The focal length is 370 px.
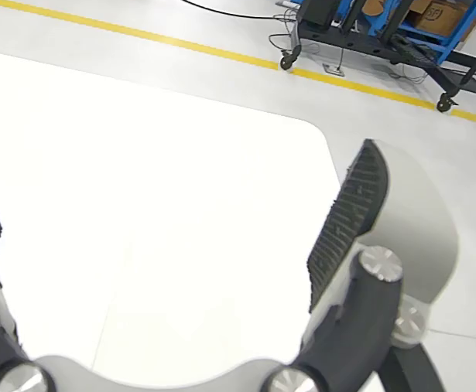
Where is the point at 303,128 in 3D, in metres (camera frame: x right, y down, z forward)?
(0.091, -0.092, 0.525)

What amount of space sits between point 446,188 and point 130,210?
5.656 ft

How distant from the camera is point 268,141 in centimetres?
48.3

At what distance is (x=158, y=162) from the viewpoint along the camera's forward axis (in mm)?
393

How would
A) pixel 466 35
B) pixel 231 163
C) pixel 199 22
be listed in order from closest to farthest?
pixel 231 163 → pixel 199 22 → pixel 466 35

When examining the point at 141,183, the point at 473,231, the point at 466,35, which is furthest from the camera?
the point at 466,35

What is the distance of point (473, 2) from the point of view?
93.77 inches

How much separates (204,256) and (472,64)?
9.204ft

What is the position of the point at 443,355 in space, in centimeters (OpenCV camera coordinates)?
(56.9, 44.2, 122.1)

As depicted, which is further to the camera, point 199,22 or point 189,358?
point 199,22

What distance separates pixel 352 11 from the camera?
2.15 metres

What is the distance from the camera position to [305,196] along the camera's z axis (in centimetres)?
44.0

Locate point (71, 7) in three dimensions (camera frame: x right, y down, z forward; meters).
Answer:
(-0.918, -1.086, 1.859)

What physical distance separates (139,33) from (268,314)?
1.92 m

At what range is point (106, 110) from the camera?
0.42m

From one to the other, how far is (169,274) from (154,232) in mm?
41

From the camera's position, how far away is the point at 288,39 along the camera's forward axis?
233.2cm

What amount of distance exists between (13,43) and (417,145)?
2.00 metres

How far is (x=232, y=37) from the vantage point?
214.8cm

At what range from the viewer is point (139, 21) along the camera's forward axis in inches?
77.34

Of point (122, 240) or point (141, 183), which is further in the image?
point (141, 183)

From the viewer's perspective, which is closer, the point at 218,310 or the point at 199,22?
the point at 218,310

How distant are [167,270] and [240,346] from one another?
80 millimetres
